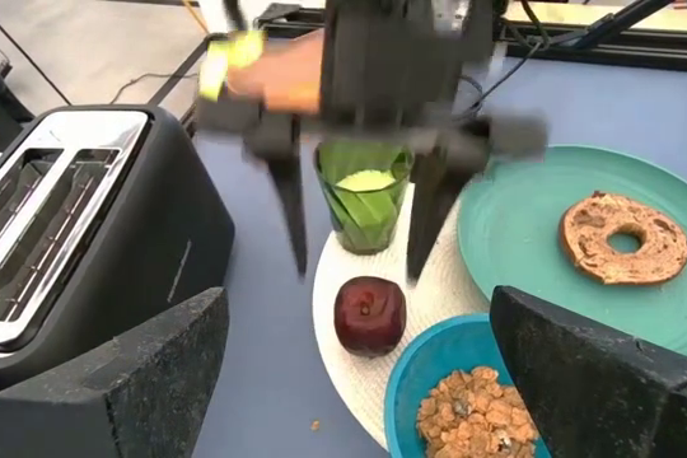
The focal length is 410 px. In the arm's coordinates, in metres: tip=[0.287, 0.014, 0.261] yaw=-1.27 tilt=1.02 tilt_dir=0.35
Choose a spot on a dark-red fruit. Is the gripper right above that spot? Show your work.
Dark-red fruit: pixel (369, 316)
Going straight down, the gripper lands: below the picture
Error right in the picture ≈ 0.003 m
Error up in the picture ≈ 0.097 m
Picture right, in the arm's axes = (cos(yaw), sin(yaw)) = (cos(-1.27), sin(-1.27)) = (0.296, -0.955)
Picture up, in the arm's axes = (-sin(yaw), cos(yaw)) = (0.955, 0.296)
Move = error right * picture right + error up * picture up = 0.003 * (0.296, -0.955) + 0.097 * (0.955, 0.296) = (0.094, 0.026) m
Target = tip + move = (0.287, 0.014) + (0.094, 0.026) = (0.381, 0.040) m
Length of the move = sqrt(0.094^2 + 0.026^2) = 0.098 m
Lined up (within 0.02 m)? 0.098 >= 0.02, so no
